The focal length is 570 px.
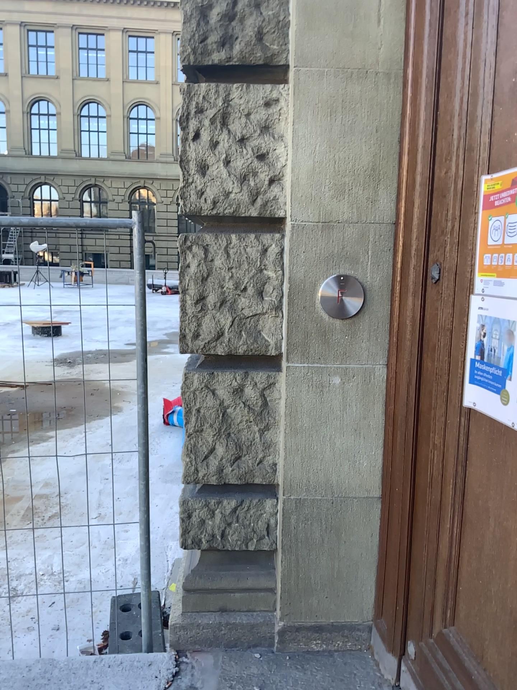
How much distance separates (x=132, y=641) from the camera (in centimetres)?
261

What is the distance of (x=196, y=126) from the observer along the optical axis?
202 cm

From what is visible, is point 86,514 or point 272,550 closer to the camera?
point 272,550

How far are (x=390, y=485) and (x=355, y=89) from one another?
4.59ft

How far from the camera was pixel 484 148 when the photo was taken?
1.46 m

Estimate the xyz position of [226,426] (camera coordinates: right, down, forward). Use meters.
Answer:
(-0.12, 0.34, 2.17)

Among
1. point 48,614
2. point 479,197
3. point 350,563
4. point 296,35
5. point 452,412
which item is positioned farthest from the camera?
point 48,614

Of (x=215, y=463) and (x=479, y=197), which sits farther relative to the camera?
(x=215, y=463)

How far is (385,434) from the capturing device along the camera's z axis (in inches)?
83.0

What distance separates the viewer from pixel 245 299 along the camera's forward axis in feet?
6.87

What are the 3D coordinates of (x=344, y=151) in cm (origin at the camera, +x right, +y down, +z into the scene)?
(30, -64, 197)

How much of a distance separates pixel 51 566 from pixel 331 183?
8.81 ft

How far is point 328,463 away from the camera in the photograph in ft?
6.98

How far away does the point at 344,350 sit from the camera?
2.07 metres

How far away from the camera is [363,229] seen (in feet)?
6.60

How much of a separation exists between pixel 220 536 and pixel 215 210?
126 centimetres

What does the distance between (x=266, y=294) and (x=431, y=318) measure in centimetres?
60

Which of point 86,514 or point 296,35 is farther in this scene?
point 86,514

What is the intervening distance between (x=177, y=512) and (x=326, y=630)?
2.42 feet

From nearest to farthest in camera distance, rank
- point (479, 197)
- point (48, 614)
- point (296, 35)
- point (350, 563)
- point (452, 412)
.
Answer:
point (479, 197) → point (452, 412) → point (296, 35) → point (350, 563) → point (48, 614)

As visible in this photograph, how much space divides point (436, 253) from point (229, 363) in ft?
2.82

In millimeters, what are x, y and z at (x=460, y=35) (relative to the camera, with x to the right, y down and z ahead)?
(559, -832, 1572)

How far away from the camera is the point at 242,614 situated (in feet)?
7.39
